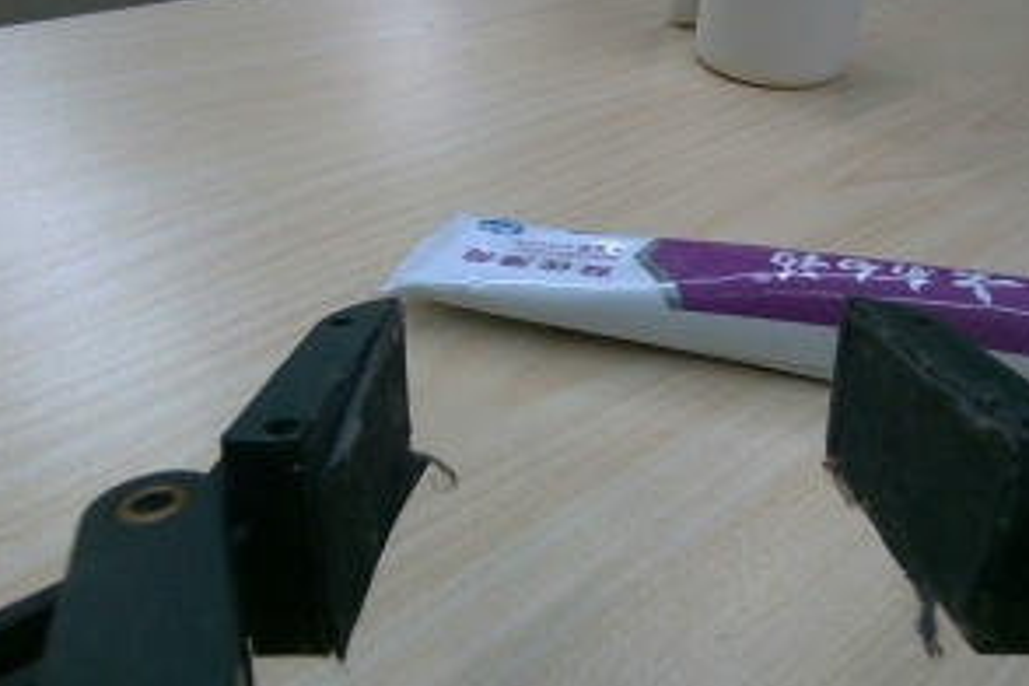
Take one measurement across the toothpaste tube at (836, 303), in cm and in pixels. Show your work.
True span ≈ 2.8 cm
Opposite edges: (825, 375), (844, 257)
Span in pixels = √((844 − 825)² + (375 − 257)²) = 120 px
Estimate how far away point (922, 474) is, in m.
0.082
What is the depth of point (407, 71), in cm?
33.4
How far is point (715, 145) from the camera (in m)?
0.289
